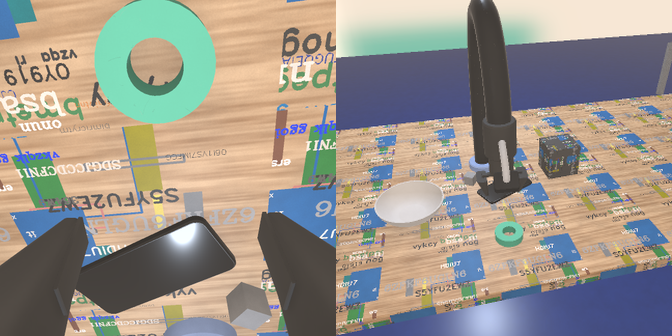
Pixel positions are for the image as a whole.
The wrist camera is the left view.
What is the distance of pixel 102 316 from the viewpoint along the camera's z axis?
34.0 cm

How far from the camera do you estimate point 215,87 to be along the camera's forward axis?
191mm

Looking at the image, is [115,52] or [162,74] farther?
[162,74]

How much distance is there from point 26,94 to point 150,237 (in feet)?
0.490

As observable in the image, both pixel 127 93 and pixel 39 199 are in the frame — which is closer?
pixel 127 93

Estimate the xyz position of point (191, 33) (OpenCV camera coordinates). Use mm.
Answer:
(12, -71, 156)

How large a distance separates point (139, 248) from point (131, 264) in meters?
0.024

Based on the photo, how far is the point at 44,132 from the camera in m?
0.210

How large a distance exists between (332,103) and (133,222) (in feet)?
0.580

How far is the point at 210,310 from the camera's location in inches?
13.06

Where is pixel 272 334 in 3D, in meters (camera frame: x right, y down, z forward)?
(0.126, 0.201, 0.358)

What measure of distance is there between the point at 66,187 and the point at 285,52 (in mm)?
183

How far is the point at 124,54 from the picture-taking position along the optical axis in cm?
16.2

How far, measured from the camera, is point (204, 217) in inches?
9.99

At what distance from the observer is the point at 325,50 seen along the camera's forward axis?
0.178m

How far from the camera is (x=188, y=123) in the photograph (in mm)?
205

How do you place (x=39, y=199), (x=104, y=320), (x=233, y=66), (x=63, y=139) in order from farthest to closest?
(x=104, y=320) > (x=39, y=199) > (x=63, y=139) > (x=233, y=66)

